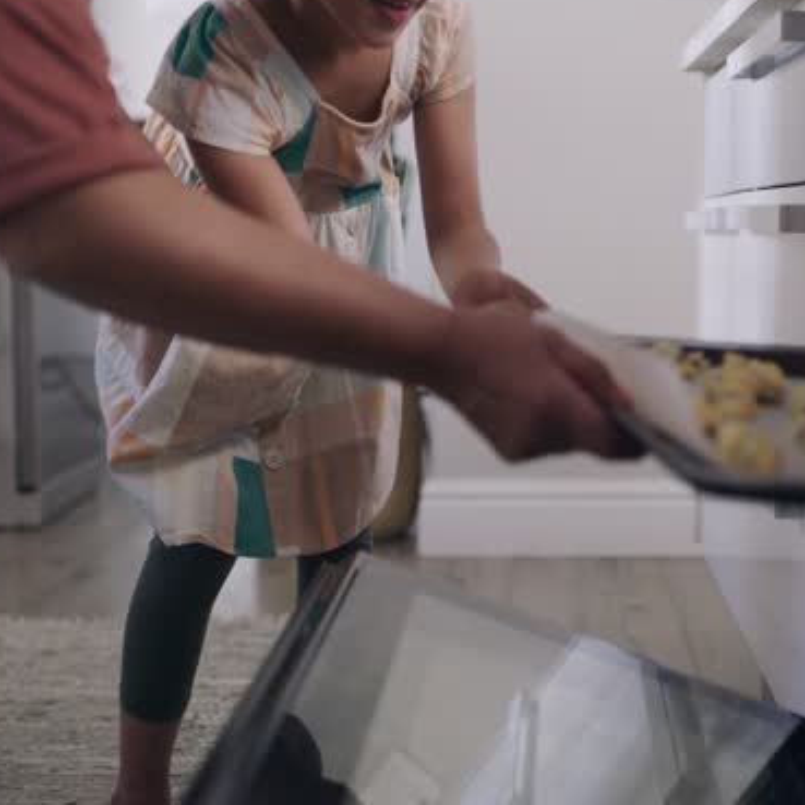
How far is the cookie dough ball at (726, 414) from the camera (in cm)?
68.6
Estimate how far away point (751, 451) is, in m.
0.578
